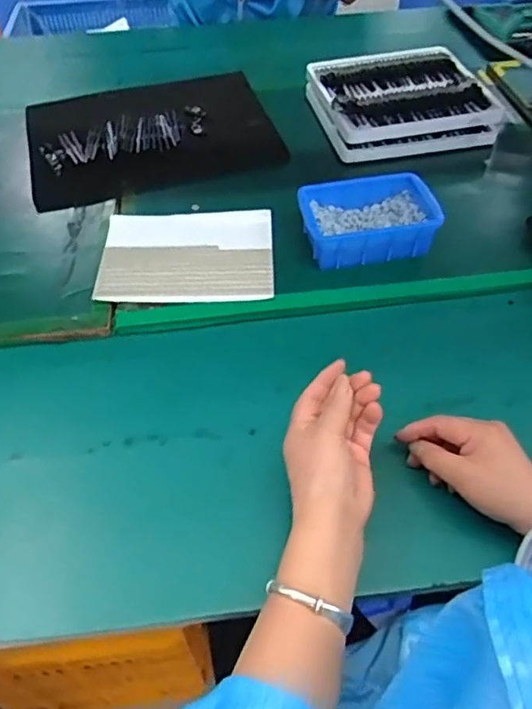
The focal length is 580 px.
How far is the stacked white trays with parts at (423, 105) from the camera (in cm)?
85.4
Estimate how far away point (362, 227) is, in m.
0.65
